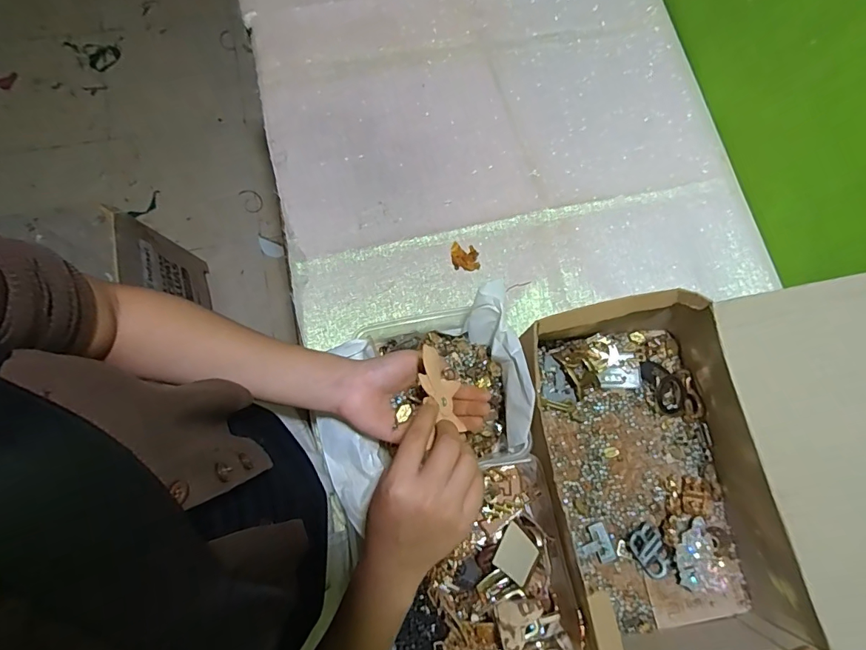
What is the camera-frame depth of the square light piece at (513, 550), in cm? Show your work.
Edge pixels: (512, 521), (522, 587)
Physical size across the line of sight: about 6.4 cm
Apparent size = sqrt((522 - 512)^2 + (587 - 521)^2) = 67 px
Focal length: about 460 px
Distance from the camera = focal length * physical size / apparent size = 460 * 6.4 / 67 = 43.9 cm
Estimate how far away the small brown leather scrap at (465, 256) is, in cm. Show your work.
Edge pixels: (454, 241), (454, 269)
Physical size across the line of sight: about 3.6 cm
Apparent size = 269 - 241 = 28 px
Distance from the camera = focal length * physical size / apparent size = 460 * 3.6 / 28 = 59.1 cm
